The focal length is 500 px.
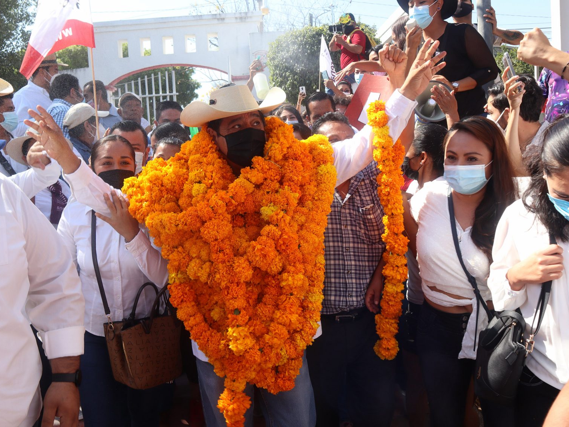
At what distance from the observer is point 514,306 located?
89.6 inches

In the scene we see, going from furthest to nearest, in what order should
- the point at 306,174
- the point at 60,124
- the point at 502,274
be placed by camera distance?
the point at 60,124 → the point at 306,174 → the point at 502,274

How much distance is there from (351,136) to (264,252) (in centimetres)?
153

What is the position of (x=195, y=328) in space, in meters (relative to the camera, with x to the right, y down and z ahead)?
(-0.46, 0.60, 2.56)

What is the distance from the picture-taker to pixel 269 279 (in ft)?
8.59

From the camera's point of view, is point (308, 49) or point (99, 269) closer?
point (99, 269)

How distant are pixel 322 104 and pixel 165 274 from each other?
3.83 m

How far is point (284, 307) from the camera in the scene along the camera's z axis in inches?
100

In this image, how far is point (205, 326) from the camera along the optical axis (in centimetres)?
258

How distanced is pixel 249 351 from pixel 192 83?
40.8 m

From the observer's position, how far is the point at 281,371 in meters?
2.61

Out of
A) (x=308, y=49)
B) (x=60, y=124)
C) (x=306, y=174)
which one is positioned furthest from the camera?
(x=308, y=49)

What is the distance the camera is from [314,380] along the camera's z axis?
3156mm

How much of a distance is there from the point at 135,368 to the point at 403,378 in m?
2.25

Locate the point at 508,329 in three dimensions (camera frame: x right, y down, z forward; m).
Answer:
(0.98, 0.51, 2.23)

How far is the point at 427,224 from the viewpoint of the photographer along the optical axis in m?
3.03

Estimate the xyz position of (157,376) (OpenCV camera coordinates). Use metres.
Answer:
(-0.71, 0.91, 2.76)

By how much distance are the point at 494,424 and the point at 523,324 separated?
0.74 m

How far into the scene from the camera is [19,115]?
22.2ft

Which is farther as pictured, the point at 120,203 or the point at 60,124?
the point at 60,124

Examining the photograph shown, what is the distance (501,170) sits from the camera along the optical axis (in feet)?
9.75

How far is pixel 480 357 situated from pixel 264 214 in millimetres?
1252

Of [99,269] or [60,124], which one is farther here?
[60,124]
